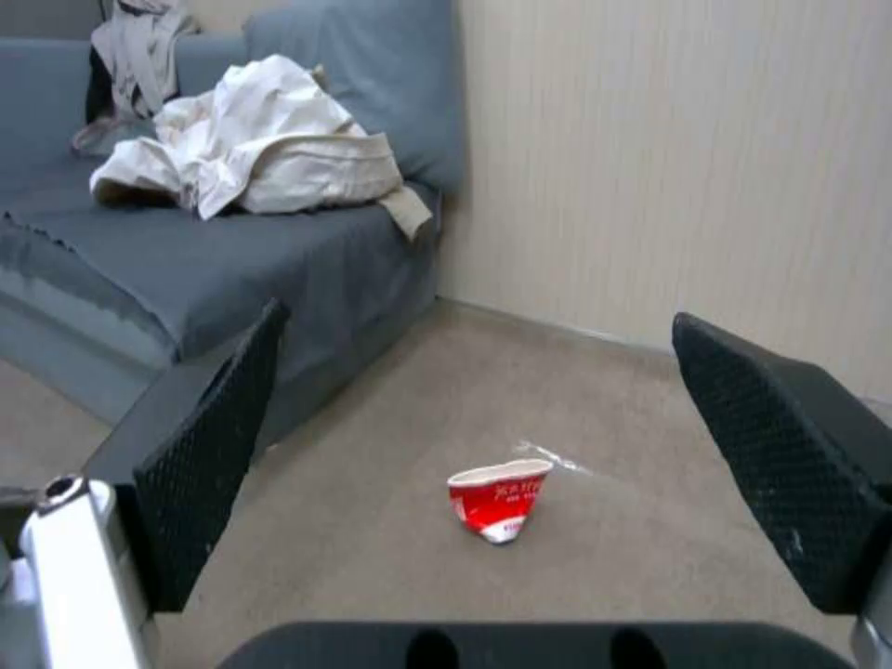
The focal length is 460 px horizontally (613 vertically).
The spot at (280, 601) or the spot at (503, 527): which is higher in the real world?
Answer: spot at (503, 527)
